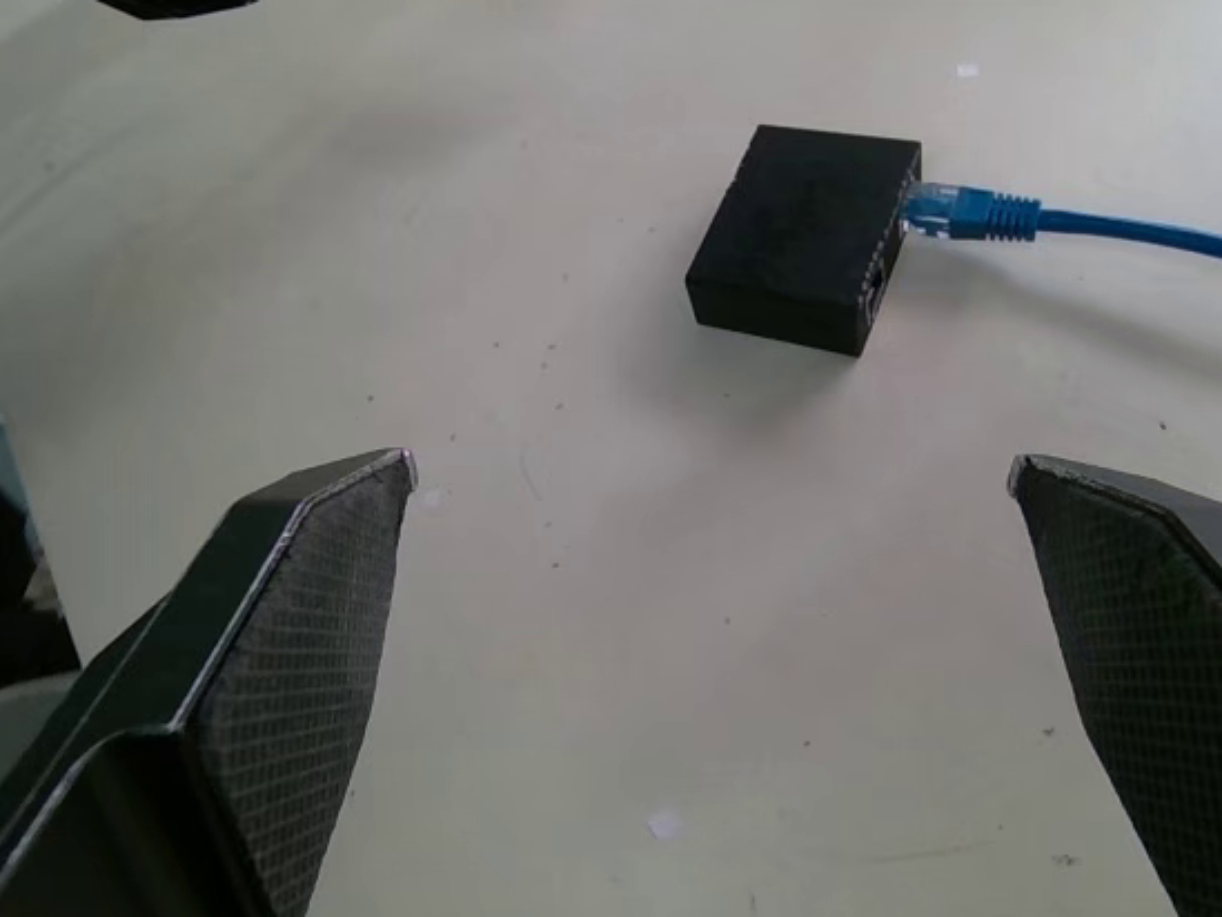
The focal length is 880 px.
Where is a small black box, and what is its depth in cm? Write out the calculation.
Location: (795, 261)
Edge pixels: (718, 214), (898, 252)
Apparent size = √((898 - 718)² + (252 - 214)²) = 184 px
Actual size ≈ 4.5 cm
Distance from the camera = focal length · actual size / apparent size = 880 · 4.5 / 184 = 21.5 cm
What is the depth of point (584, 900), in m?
0.162
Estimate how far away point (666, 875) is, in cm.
16.1
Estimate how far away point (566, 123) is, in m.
0.280
